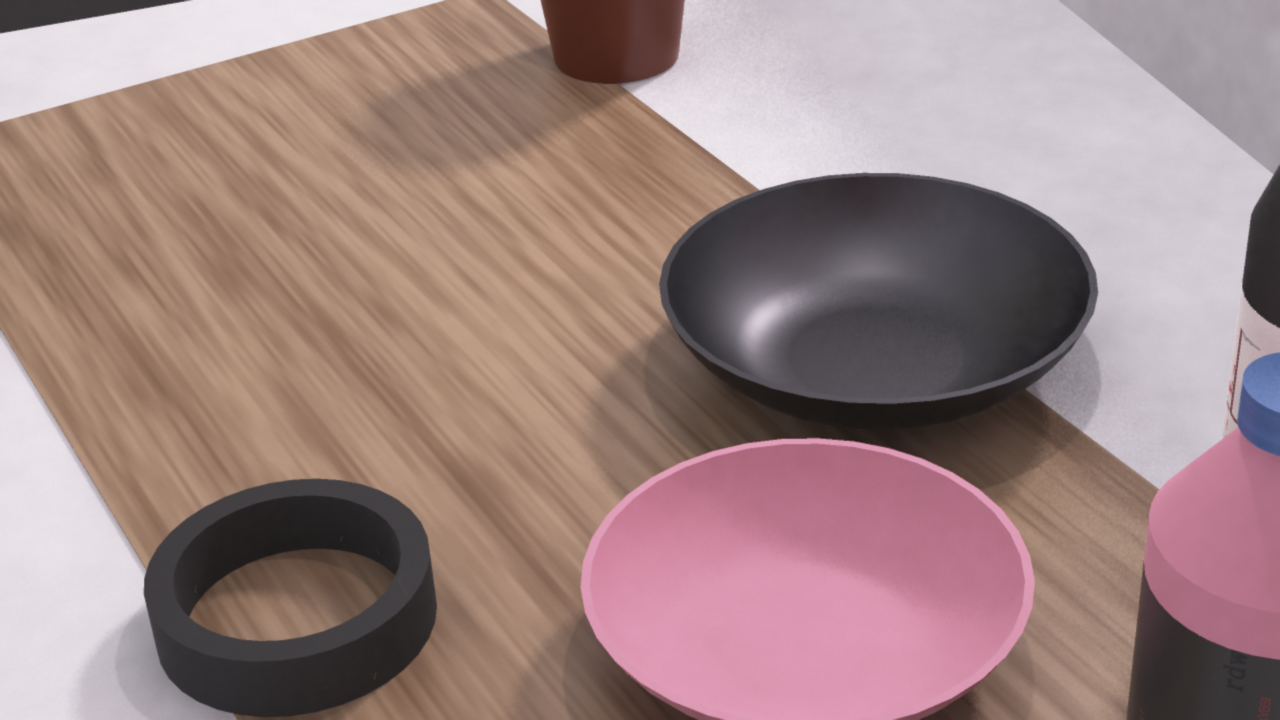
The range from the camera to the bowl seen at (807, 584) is 28 in.
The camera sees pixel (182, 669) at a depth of 27 in.
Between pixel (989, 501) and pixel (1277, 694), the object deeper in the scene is pixel (989, 501).
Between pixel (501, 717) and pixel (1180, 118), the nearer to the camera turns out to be pixel (501, 717).
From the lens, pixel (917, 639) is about 27 in away.
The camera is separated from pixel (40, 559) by 30 in.
